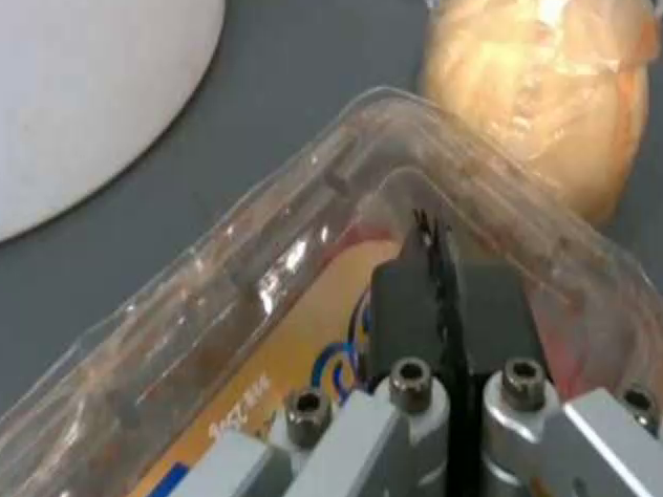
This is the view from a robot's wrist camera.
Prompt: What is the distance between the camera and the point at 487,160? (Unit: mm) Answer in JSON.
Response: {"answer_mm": 158}

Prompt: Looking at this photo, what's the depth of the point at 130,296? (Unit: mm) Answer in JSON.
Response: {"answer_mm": 174}

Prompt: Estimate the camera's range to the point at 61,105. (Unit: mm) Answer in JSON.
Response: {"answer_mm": 162}

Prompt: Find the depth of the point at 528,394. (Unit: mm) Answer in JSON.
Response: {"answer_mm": 86}

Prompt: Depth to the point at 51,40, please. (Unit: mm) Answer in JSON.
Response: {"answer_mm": 148}

